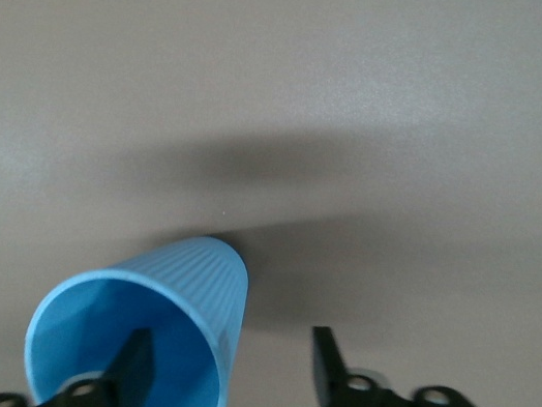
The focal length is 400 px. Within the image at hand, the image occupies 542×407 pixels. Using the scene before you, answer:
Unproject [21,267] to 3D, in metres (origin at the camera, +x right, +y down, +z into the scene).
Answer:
(-0.177, 0.046, 0.277)

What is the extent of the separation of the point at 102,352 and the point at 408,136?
19.8cm

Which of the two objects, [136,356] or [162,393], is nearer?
[136,356]

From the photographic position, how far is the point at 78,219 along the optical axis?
0.866ft

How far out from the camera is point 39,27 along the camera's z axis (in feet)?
0.80

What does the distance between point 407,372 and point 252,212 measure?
0.14 m

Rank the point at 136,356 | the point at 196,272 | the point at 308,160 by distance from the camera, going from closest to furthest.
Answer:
the point at 136,356
the point at 196,272
the point at 308,160

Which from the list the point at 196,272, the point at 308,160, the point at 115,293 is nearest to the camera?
the point at 196,272

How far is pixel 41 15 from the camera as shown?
0.24 m

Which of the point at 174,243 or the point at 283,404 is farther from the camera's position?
the point at 283,404

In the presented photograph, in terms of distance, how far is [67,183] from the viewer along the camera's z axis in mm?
261

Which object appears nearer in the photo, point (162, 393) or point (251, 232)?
point (162, 393)

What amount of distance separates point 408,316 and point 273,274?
3.34 inches

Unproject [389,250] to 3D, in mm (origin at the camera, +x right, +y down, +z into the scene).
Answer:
(70, 27, 239)

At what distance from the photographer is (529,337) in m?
0.24

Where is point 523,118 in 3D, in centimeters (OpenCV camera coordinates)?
(13.6, -4.6, 21.7)

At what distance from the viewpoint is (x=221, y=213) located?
25.0 centimetres

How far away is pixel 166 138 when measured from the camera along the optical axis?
0.807 ft

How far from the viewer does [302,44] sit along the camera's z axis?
0.741 feet

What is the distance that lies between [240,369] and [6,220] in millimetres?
192

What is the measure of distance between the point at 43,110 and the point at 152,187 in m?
0.09

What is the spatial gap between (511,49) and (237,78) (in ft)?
0.49

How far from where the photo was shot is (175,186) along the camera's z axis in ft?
0.82
